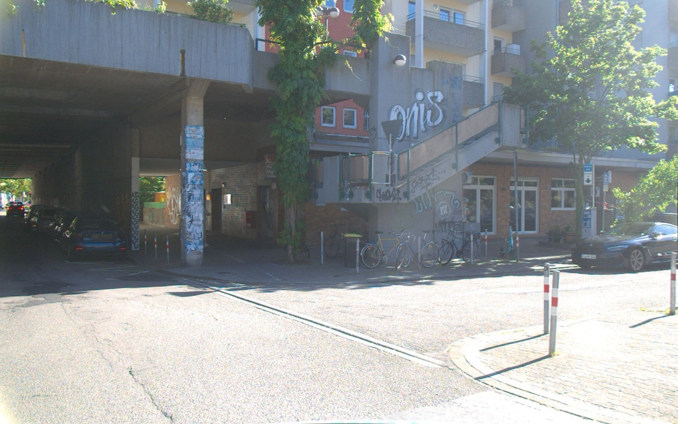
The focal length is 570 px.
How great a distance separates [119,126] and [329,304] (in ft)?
58.5

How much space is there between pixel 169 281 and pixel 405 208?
7.56 metres

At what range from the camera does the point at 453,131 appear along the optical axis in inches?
678

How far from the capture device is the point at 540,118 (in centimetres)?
2176

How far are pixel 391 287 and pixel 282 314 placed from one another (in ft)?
12.9

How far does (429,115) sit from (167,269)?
30.7 feet

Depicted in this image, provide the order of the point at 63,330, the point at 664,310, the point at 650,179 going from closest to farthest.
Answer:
the point at 63,330 < the point at 664,310 < the point at 650,179

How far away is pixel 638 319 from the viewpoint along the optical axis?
8.22 metres

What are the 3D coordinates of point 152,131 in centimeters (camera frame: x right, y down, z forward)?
(-768, -294, 2280)

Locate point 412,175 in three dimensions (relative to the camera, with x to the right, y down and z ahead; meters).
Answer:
(2.16, -0.99, 18.08)

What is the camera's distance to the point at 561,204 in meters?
29.2

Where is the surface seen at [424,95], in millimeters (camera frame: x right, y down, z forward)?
(2598, -3476, 18445)

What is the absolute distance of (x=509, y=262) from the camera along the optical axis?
58.3 feet

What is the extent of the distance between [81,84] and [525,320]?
1357 cm

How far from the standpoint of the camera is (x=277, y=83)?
17.1m

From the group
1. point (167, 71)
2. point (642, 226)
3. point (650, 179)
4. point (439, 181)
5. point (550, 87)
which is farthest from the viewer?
point (550, 87)

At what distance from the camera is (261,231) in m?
25.3

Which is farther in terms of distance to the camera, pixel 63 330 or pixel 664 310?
pixel 664 310

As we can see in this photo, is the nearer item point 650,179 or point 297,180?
point 297,180

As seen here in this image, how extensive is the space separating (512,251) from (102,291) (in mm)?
12898

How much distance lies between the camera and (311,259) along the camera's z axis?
17.9 m

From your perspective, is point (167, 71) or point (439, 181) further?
point (439, 181)

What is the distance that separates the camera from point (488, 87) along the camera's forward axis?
35974 mm
